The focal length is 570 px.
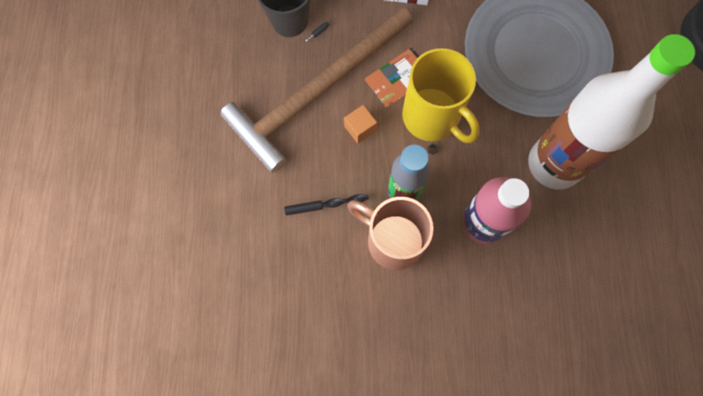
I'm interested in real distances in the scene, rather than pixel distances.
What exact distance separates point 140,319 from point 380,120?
41.3cm

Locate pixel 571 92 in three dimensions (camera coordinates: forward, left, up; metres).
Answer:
(0.790, -0.307, 0.147)

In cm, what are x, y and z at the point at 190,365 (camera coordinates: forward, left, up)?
(70.9, 20.2, -21.0)

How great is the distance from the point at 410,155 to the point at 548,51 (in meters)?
0.33

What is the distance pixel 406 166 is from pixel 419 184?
4.5cm

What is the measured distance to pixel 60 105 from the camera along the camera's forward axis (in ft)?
2.63

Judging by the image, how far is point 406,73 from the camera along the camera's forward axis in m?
0.81

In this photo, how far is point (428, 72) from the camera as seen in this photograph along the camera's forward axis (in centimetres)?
75.1

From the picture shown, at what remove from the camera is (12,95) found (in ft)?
2.65

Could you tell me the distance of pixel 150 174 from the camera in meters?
0.77

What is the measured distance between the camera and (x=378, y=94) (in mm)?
802

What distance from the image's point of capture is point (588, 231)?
0.75m

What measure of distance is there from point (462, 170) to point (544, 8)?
0.28m

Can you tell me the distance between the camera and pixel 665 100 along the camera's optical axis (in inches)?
31.39

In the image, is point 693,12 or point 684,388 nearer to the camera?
point 684,388

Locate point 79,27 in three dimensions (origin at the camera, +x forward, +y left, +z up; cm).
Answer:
(83.4, 40.0, 25.1)

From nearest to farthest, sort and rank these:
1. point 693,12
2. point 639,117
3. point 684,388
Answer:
point 639,117
point 684,388
point 693,12

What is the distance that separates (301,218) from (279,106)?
0.16 m

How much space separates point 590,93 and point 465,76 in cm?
17.3

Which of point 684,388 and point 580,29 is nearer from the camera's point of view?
point 684,388

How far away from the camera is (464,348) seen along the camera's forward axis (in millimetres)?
712

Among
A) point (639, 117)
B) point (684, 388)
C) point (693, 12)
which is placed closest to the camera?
point (639, 117)
